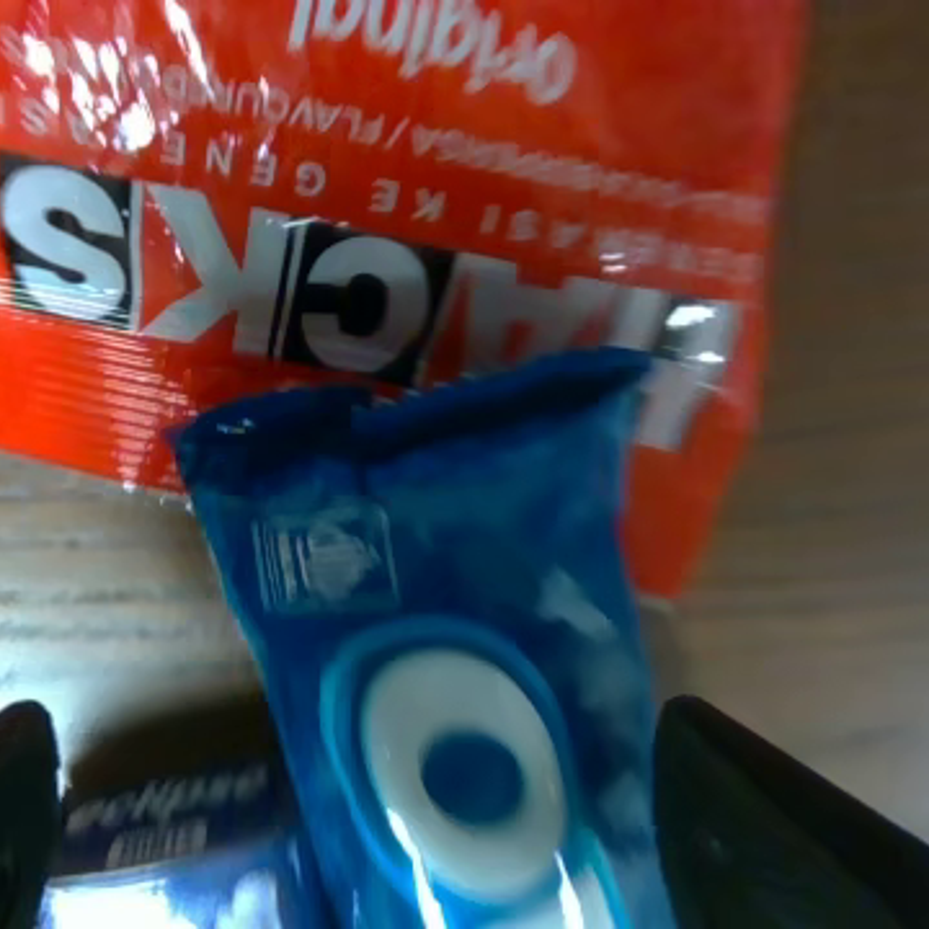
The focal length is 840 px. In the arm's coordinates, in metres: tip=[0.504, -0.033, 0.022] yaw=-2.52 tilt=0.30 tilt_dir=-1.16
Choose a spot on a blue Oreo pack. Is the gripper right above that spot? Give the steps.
Blue Oreo pack: at (411, 519)
Going straight down, the gripper lands at: (341, 768)
Error right in the picture ≈ 0.008 m
Error up in the picture ≈ 0.028 m
Picture right, in the arm's axes = (cos(yaw), sin(yaw)) = (cos(-2.52), sin(-2.52)) = (-0.813, -0.582)
Picture up, in the arm's axes = (-sin(yaw), cos(yaw)) = (0.582, -0.813)
Move = error right × picture right + error up × picture up = 0.008 × (-0.813, -0.582) + 0.028 × (0.582, -0.813) = (0.010, -0.027) m
Goal = tip + move = (0.504, -0.033) + (0.010, -0.027) = (0.514, -0.060) m
Length of the move = √(0.010² + (-0.027)²) = 0.029 m
Lined up (within 0.02 m)? 0.029 ≥ 0.02, so no
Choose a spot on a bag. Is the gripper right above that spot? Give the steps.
Bag: at (228, 197)
Going straight down, the gripper lands at: (341, 768)
Error right in the picture ≈ -0.013 m
Error up in the picture ≈ 0.063 m
Picture right, in the arm's axes = (cos(yaw), sin(yaw)) = (cos(-2.52), sin(-2.52)) = (-0.813, -0.582)
Picture up, in the arm's axes = (-sin(yaw), cos(yaw)) = (0.582, -0.813)
Move = error right × picture right + error up × picture up = -0.013 × (-0.813, -0.582) + 0.063 × (0.582, -0.813) = (0.047, -0.044) m
Goal = tip + move = (0.504, -0.033) + (0.047, -0.044) = (0.551, -0.077) m
Length of the move = √(0.047² + (-0.044)²) = 0.064 m
Lined up (within 0.02 m)? 0.064 ≥ 0.02, so no
